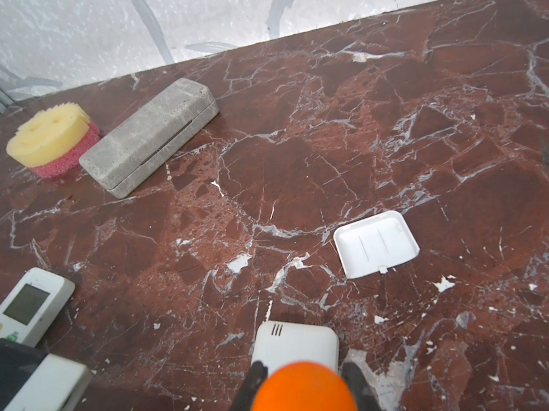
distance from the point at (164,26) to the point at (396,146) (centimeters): 46
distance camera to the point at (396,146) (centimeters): 26
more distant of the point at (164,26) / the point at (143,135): point at (164,26)
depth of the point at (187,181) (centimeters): 32
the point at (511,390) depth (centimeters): 14
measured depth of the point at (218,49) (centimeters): 52
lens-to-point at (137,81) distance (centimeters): 51
